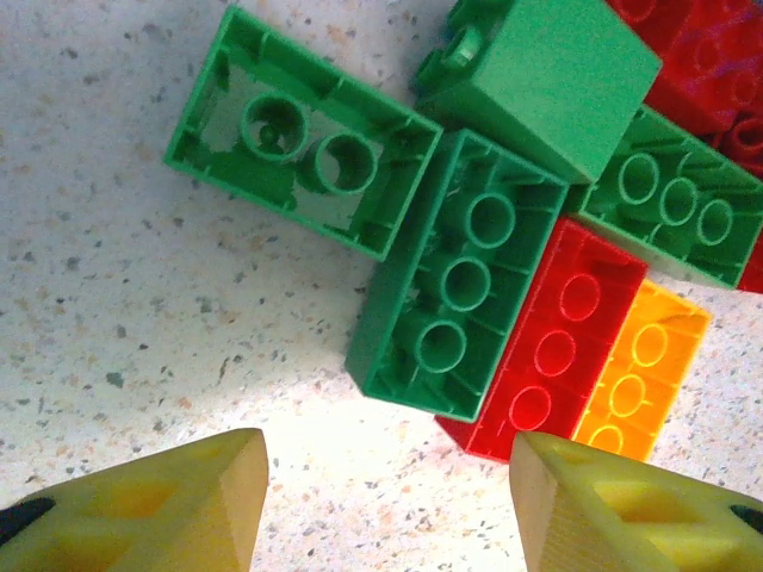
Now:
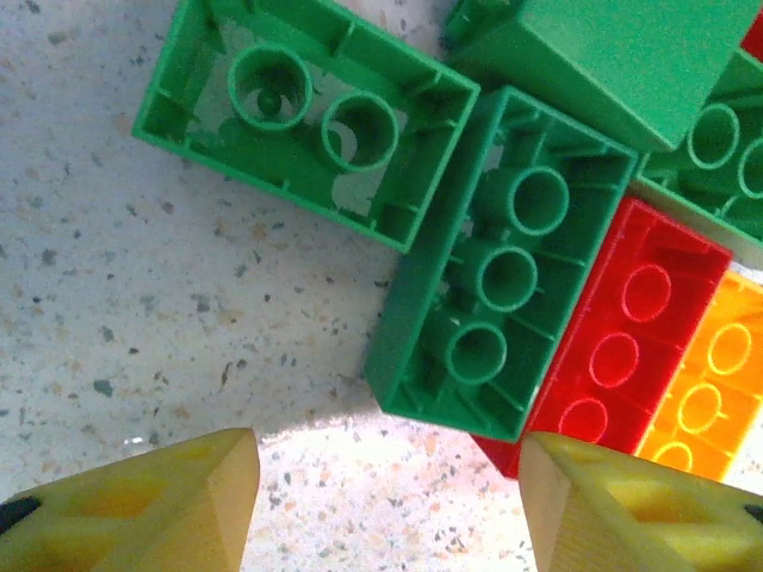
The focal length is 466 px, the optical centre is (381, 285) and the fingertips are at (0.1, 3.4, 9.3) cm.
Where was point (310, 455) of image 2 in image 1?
[296, 441]
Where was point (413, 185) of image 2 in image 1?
[388, 205]
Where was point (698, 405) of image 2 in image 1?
[625, 393]
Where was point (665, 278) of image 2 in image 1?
[595, 285]
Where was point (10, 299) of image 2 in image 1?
[36, 300]
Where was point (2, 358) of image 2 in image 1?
[27, 351]
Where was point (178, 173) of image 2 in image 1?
[188, 193]
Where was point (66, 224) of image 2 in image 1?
[89, 235]
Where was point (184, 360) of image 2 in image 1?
[187, 355]
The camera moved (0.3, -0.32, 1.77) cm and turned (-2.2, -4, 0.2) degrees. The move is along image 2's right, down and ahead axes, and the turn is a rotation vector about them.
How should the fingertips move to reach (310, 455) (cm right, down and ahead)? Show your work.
In image 1: (296, 441)
Lens distortion: small
With the camera's turn undone = (296, 441) rotated by (2.2, 4, -0.2) degrees = (331, 420)
Disparity in y = 420 - 455 = -35 px
Pixels from centre = 420 - 285 = 135 px
Depth = (focal length * move down - pixels from centre * move ahead) / disparity = (466 * (-0.32) - 135 * 1.77) / (-35) = (-149.12 - 238.95) / (-35) = -388.07 / (-35) = 11.1 cm
Right of the camera = (x - centre x) * depth / focal length = (310 - 381) * 11.1 / 466 = -1.7 cm
Down from the camera = (y - centre y) * depth / focal length = (455 - 285) * 11.1 / 466 = 4.0 cm
Offset = (right, down, depth) - fingertips = (-1.7, 4.0, 11.1) - (0.1, 3.4, 9.3) = (-1.8, 0.6, 1.8) cm
Between the fingers? maybe
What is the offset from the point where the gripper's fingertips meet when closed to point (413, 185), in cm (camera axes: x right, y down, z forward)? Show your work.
In image 1: (388, 205)
Lens distortion: small
With the camera's turn undone = (388, 205) rotated by (2.2, 4, -0.2) degrees = (420, 186)
Disparity in x = 420 - 413 = 7 px, too small to triangulate
Depth ≈ 9.0 cm
Right of the camera = (x - centre x) * depth / focal length = (413 - 381) * 9.0 / 466 = 0.6 cm
Down from the camera = (y - centre y) * depth / focal length = (185 - 285) * 9.0 / 466 = -1.9 cm
Offset = (right, down, depth) - fingertips = (0.6, -1.9, 9.0) - (0.1, 3.4, 9.3) = (0.5, -5.3, -0.3) cm
Between the fingers? no
